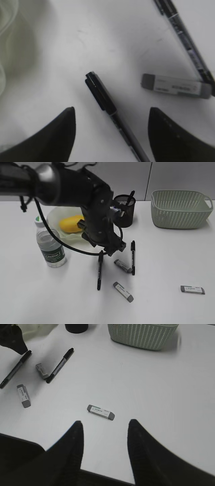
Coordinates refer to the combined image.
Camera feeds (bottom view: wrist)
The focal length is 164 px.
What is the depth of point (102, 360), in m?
0.458
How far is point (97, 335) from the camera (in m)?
0.519
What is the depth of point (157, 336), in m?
0.437
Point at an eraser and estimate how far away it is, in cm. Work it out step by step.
Location: (101, 412)
Edge pixels: (87, 407), (114, 417)
Apparent size = sqrt((114 - 87)^2 + (417 - 407)^2) = 29 px
Actual size: about 6.4 cm
Depth = focal length * actual size / apparent size = 164 * 6.4 / 29 = 36.2 cm
